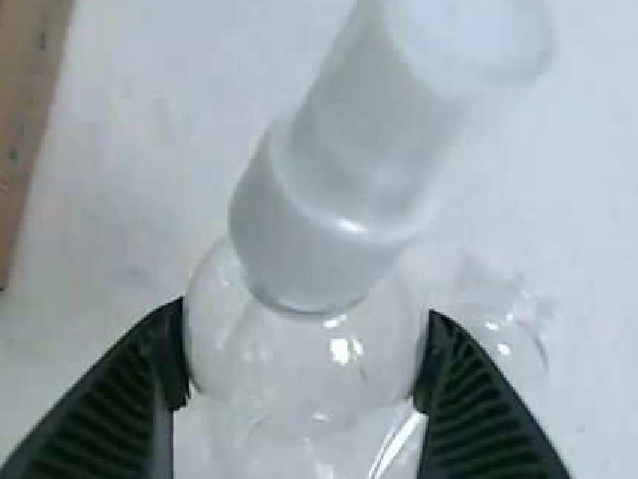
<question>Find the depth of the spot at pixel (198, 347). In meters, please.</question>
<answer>0.126 m</answer>
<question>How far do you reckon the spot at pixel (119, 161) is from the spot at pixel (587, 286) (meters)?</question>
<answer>0.189 m</answer>
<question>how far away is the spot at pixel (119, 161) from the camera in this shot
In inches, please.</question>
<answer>10.4 in</answer>
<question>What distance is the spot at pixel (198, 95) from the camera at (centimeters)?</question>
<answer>27.3 cm</answer>
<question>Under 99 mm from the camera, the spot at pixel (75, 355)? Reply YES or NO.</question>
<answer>NO</answer>
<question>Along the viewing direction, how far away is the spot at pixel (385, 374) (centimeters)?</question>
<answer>12.5 cm</answer>
